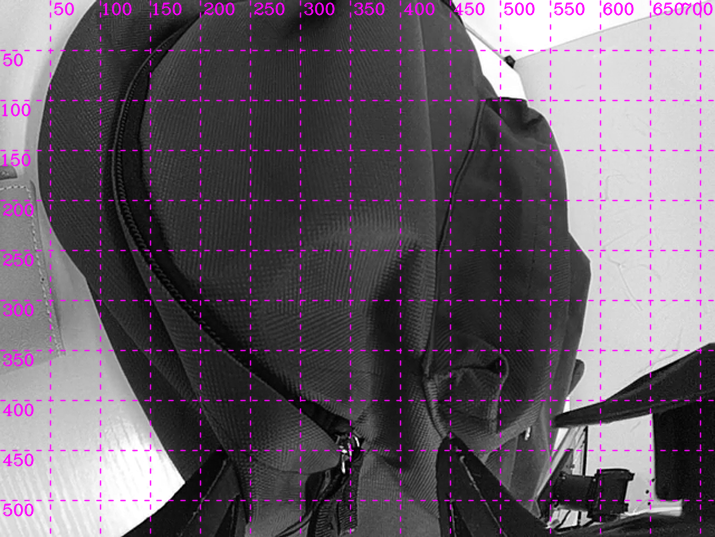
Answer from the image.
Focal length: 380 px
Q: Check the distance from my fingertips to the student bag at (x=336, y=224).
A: 2.6 inches
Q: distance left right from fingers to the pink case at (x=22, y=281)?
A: Left 4.7 inches
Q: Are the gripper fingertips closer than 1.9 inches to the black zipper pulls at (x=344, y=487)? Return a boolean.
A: True
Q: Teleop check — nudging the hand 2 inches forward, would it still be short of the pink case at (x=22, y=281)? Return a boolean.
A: False
